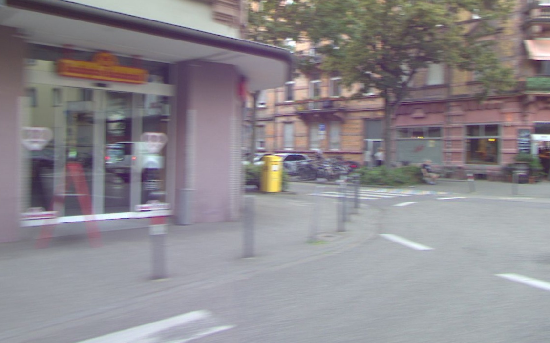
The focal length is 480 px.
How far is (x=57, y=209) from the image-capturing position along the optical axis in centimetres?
896

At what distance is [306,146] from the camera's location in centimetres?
3656

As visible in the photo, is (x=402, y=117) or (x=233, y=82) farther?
(x=402, y=117)

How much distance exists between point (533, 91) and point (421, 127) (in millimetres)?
6229

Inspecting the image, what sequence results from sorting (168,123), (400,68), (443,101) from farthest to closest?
(443,101)
(400,68)
(168,123)

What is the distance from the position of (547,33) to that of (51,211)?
88.5 ft

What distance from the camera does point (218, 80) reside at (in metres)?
9.12

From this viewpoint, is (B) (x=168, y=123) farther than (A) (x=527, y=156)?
No

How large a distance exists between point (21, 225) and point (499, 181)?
2203 centimetres

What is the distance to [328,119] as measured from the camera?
35.3 metres

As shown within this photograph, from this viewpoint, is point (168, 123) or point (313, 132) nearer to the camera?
point (168, 123)

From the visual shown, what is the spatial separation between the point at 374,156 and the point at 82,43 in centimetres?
2489

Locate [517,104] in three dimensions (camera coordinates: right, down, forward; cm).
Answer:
(1277, -347, 2621)

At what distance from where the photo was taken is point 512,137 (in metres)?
26.4

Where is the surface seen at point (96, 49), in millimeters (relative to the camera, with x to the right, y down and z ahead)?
(-3039, -1993, 7903)

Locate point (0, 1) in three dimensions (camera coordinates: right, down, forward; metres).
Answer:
(-3.31, -1.97, 5.48)

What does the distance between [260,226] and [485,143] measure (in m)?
25.3

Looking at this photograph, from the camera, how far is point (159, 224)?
8819 millimetres

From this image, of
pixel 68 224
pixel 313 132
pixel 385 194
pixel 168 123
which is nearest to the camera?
pixel 68 224

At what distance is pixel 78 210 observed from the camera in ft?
26.4

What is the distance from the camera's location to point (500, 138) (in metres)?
26.8

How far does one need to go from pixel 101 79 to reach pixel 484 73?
18977 mm

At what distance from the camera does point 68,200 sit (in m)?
10.3
